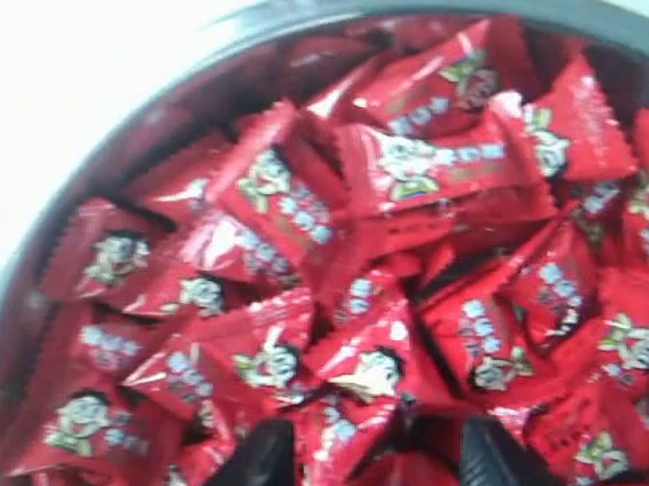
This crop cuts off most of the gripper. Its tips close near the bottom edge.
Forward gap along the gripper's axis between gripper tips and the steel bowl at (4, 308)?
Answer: about 1.9 inches
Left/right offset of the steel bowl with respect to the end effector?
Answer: left by 3.5 inches
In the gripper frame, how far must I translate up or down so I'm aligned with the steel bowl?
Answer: up by 0.4 inches
